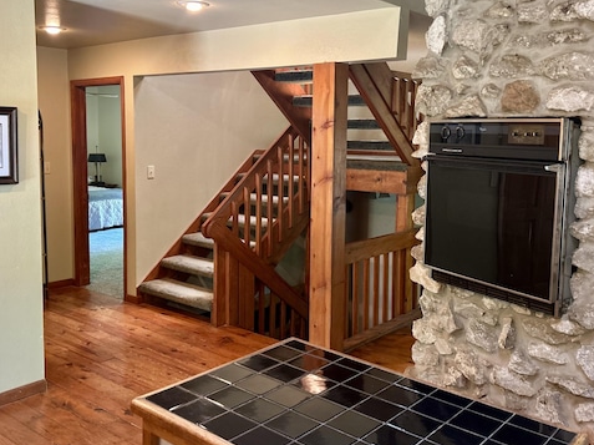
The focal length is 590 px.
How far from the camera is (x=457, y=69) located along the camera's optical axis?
92.1 inches

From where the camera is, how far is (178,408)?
4.76 ft

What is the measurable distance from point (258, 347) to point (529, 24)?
2.98m

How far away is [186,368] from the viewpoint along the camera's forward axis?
3.88 metres

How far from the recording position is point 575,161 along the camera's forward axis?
1967 millimetres

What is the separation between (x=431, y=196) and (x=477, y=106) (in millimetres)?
419

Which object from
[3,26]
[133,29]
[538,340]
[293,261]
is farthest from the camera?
[293,261]

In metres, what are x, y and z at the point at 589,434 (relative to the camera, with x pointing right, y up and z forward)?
(0.99, -0.72, 2.02)

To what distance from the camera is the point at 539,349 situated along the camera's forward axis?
214cm

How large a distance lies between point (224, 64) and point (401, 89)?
1383mm

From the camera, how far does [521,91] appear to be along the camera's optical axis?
6.94 feet

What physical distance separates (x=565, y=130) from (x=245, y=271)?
329 centimetres

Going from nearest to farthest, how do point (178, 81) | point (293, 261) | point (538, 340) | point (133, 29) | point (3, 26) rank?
point (538, 340) → point (3, 26) → point (133, 29) → point (178, 81) → point (293, 261)

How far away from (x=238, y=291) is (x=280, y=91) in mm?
1761

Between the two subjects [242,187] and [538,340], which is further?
[242,187]

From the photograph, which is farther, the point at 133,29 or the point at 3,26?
the point at 133,29

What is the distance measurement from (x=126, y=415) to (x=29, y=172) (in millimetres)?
1433

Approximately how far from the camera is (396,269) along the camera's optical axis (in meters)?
4.92

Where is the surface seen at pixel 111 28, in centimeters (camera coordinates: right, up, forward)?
(-135, 142, 424)

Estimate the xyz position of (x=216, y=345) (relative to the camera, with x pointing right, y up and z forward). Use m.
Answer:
(-0.59, -0.89, 4.31)

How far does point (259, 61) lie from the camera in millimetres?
4036

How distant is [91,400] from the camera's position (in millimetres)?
3390

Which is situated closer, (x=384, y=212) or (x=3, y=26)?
(x=3, y=26)
